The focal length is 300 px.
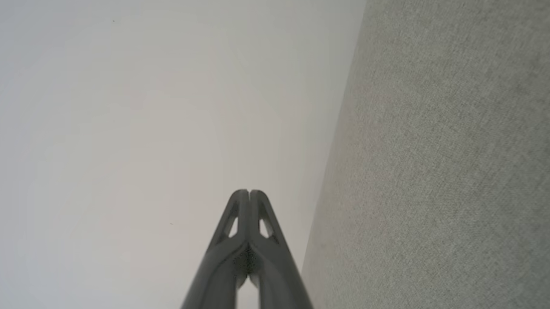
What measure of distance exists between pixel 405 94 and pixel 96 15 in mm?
472

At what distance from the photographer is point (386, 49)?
0.861ft

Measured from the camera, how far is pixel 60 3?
425 mm

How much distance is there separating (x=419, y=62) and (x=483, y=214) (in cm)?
10.8

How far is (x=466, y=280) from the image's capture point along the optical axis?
17.5 centimetres

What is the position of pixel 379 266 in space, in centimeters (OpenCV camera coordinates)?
(8.8, 9.6, 26.6)

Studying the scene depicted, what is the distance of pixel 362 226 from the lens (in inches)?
11.75

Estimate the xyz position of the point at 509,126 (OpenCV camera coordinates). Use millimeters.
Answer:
(110, -13, 150)

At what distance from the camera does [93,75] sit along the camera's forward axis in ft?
1.60

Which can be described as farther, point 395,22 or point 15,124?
point 15,124

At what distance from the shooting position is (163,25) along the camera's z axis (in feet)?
1.57

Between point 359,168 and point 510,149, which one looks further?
point 359,168

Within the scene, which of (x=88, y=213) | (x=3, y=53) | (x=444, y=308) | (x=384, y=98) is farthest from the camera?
(x=88, y=213)

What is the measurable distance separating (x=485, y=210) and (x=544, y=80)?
0.07 meters

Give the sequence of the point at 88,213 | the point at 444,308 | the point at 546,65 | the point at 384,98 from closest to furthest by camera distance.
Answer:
1. the point at 546,65
2. the point at 444,308
3. the point at 384,98
4. the point at 88,213

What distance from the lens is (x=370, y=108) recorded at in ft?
0.95

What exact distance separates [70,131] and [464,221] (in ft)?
1.99

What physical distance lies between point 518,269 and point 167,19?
51.9 cm

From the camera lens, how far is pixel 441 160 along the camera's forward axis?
7.67 inches

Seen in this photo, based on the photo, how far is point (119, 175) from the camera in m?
0.58

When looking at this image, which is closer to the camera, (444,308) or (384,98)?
(444,308)

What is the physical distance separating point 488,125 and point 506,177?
0.03 meters

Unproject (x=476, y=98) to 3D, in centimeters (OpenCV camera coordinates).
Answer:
(10.7, -3.0, 16.8)
